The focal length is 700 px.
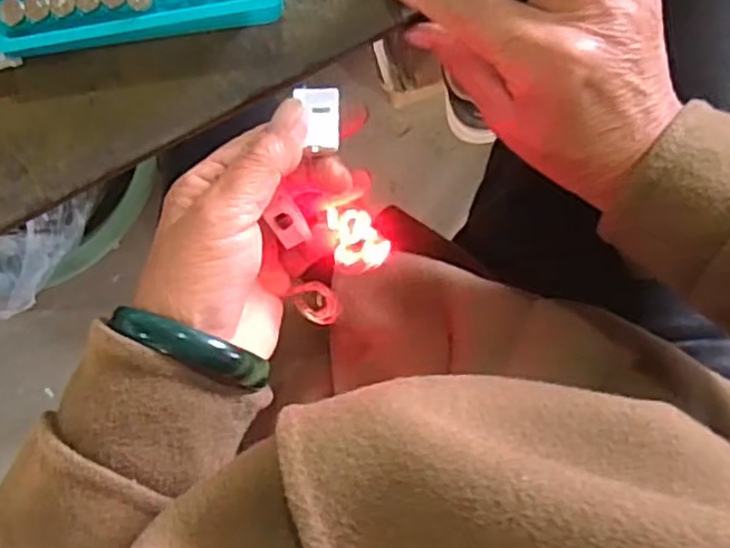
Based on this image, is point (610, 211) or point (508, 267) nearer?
point (610, 211)

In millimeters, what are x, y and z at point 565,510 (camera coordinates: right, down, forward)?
(46, 56, 175)

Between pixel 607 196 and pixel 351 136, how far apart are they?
2.227ft

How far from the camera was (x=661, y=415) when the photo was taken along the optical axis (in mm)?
240

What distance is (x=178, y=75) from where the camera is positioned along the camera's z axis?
31.2cm

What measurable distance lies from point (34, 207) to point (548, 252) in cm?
31.5

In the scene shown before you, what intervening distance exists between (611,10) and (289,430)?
19.6cm

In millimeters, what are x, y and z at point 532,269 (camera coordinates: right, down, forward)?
(107, -3, 478)

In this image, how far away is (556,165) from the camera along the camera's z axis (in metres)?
0.31

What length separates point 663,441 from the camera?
9.29 inches

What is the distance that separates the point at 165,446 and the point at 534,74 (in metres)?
0.20

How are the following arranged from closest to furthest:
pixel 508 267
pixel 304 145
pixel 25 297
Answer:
pixel 304 145
pixel 508 267
pixel 25 297

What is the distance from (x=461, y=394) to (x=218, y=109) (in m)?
0.17

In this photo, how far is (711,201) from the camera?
0.30 metres

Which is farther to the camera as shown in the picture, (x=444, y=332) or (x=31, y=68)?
(x=444, y=332)

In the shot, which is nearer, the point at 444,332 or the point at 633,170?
the point at 633,170

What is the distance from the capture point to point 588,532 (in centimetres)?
17.1

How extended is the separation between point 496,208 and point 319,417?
0.963ft

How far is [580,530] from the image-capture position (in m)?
0.17

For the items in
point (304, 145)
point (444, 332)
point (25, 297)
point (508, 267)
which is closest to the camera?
point (304, 145)

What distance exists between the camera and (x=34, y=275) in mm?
827

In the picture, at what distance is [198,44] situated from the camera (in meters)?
0.31

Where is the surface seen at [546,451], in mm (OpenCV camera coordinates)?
(55, 55, 228)
